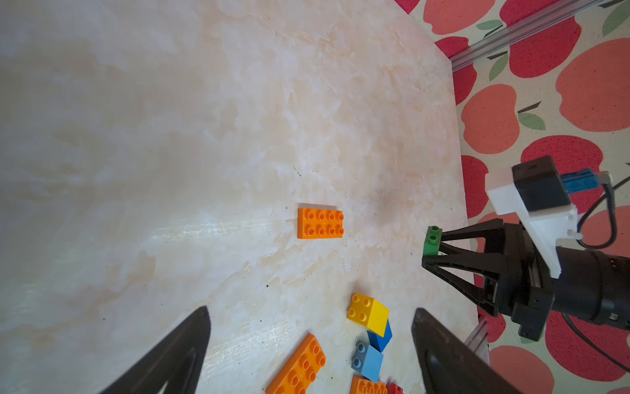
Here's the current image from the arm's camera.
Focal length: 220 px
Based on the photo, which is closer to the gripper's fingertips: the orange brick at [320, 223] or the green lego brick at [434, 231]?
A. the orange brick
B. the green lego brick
A
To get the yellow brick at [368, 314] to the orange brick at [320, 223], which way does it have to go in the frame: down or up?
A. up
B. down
A
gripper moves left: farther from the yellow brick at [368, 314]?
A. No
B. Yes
B
